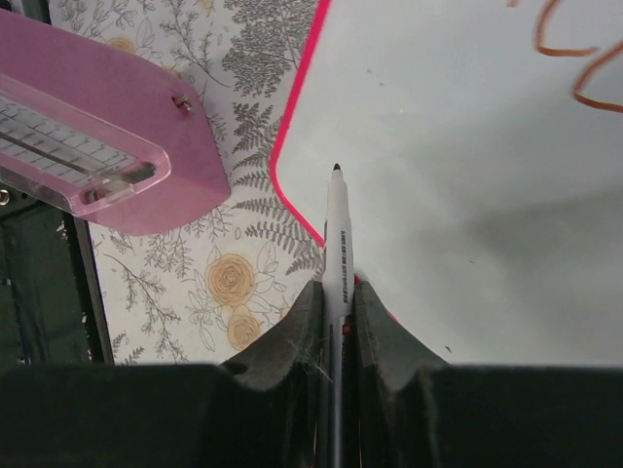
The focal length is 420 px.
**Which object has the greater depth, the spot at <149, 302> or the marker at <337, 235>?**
The spot at <149, 302> is farther.

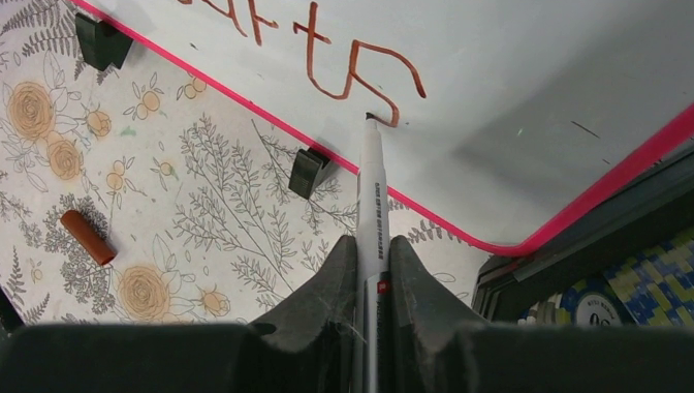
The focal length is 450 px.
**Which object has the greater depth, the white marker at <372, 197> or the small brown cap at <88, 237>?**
The small brown cap is farther.

